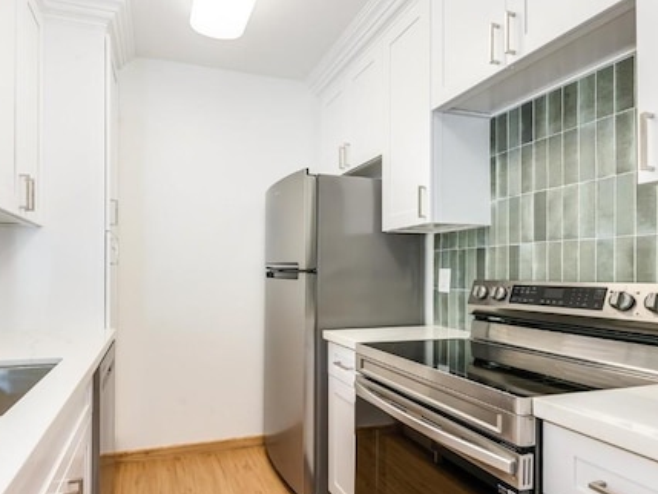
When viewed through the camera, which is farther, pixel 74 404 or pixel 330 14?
pixel 330 14

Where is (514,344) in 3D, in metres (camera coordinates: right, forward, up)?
(0.67, 1.72, -0.36)

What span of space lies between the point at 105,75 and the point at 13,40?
1.88 ft

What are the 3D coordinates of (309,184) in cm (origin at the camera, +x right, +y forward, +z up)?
(-11, 221, 30)

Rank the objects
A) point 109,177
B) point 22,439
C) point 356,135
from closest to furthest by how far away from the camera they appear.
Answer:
1. point 22,439
2. point 109,177
3. point 356,135

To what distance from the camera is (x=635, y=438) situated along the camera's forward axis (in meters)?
0.85

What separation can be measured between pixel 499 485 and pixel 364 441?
686 mm

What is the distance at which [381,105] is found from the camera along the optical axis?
91.1 inches

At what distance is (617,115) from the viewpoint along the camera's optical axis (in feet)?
5.19

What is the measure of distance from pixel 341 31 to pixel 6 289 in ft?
7.22

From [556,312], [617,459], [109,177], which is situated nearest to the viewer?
[617,459]

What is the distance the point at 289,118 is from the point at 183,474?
2.40m

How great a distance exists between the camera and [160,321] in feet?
8.79

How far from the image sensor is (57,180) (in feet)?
6.47

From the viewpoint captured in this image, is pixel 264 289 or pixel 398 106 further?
pixel 264 289

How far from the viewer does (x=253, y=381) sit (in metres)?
2.91

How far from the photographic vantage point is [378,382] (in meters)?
1.63

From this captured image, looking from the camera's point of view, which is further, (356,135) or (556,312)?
(356,135)

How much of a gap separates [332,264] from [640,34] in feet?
4.56

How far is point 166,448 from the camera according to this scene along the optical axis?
104 inches

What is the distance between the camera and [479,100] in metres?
1.88

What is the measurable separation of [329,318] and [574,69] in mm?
1384

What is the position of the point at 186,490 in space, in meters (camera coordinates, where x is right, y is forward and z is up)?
(-0.78, 2.26, -1.32)
